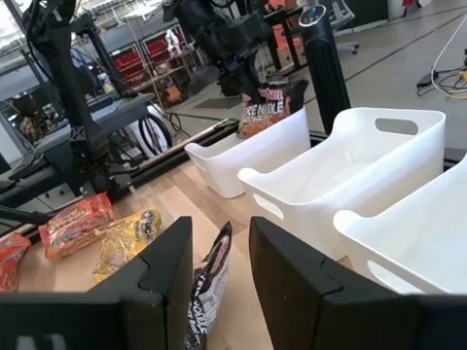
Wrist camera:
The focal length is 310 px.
Q: In a straight line, how far is the white rectangular plastic bin seen at (423, 248) from the fingertips?
A. 139 millimeters B. 494 millimeters C. 262 millimeters D. 74 millimeters
A: C
